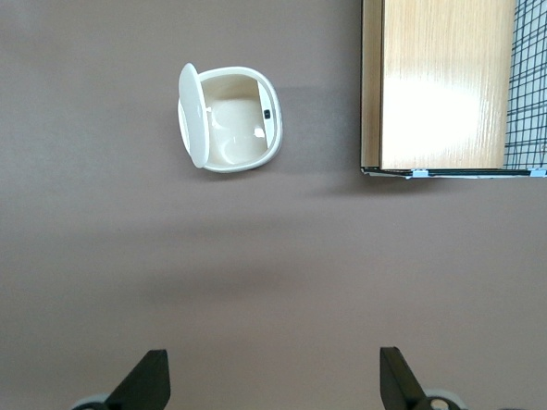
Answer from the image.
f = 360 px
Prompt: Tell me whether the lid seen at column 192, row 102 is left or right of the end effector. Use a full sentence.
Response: The lid seen at column 192, row 102 is positioned to the gripper's left.

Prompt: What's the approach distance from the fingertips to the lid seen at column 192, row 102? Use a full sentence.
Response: Along the tool axis, the lid seen at column 192, row 102 sits beyond the tool tip by 11.6 inches.

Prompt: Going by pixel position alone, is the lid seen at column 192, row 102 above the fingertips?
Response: Yes.

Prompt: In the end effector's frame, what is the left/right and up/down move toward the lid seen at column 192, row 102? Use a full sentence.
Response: Aligning the claw with the lid seen at column 192, row 102 in gripper coordinates takes 4.8 inches to the left and 6.4 inches up.

